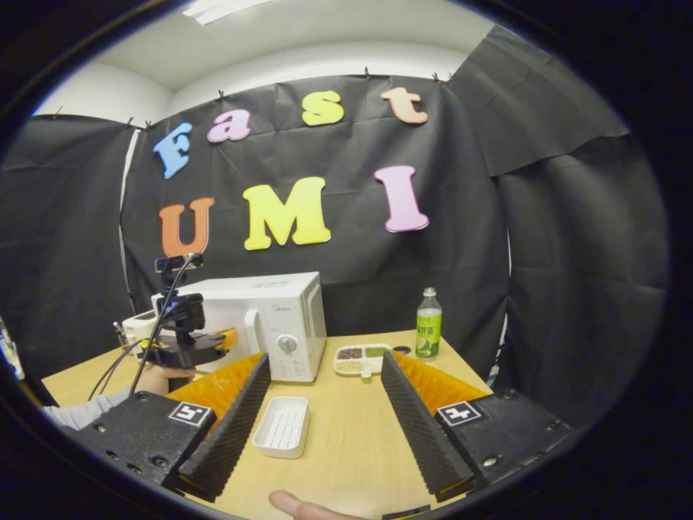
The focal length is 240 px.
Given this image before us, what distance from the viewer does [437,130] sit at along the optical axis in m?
0.801

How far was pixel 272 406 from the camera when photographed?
1.132 ft

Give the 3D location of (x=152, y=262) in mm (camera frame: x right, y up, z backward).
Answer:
(-891, -8, -794)

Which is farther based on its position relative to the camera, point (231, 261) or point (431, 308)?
point (231, 261)

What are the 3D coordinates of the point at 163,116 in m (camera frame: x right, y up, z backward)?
(-1.097, 1.054, -0.809)

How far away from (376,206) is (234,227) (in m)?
0.568

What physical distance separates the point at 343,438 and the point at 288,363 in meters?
0.238

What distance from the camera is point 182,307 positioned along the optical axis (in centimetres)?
29.4

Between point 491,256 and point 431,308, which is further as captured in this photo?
point 491,256

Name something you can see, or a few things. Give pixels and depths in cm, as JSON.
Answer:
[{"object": "white ribbed tray", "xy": [283, 426], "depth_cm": 29.5}, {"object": "green bottle", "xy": [429, 325], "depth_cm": 51.3}]

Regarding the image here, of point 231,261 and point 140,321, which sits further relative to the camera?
point 231,261

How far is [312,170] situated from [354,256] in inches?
16.66

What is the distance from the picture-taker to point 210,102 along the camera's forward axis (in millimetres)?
806

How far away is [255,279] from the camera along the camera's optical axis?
695 millimetres

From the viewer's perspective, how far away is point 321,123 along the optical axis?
0.849m

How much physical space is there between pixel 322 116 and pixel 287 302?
91.9 cm

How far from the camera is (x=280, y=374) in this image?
46.3 cm

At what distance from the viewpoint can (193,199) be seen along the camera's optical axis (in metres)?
0.824
